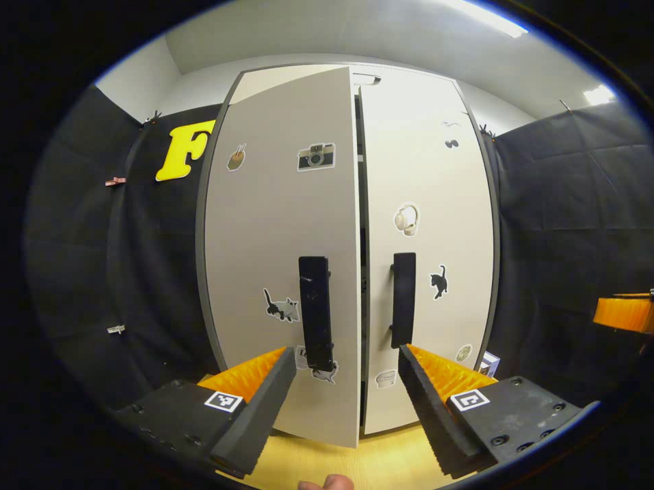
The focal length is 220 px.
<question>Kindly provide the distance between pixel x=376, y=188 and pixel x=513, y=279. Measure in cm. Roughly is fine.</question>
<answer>95 cm.</answer>
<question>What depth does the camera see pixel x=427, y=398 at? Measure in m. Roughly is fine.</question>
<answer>0.07 m.</answer>
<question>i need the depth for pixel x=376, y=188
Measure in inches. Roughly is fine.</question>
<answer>10 in.</answer>
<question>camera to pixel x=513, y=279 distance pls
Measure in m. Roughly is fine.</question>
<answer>0.71 m.</answer>
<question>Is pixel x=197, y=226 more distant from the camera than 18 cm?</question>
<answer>Yes.</answer>
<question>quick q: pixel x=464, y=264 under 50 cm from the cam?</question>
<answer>Yes.</answer>
